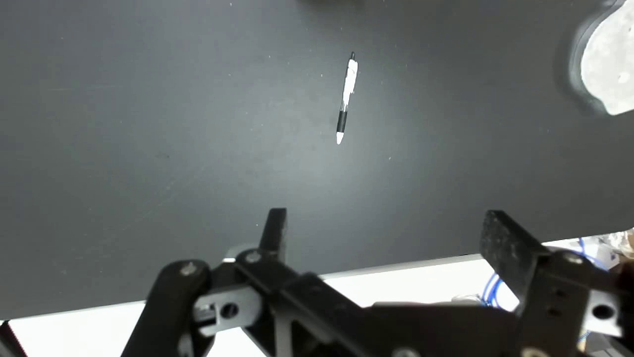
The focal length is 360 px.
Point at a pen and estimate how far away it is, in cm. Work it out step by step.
Position in the image: (353, 66)
Edges: (338, 144), (354, 54)
Size in the image = √((354 − 338)² + (144 − 54)²) = 91 px
Physical size ≈ 14.1 cm
Depth = focal length × physical size / size in the image = 360 × 14.1 / 91 = 55.8 cm
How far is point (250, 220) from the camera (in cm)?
64.2
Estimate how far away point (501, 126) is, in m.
0.611
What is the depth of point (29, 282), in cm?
65.3
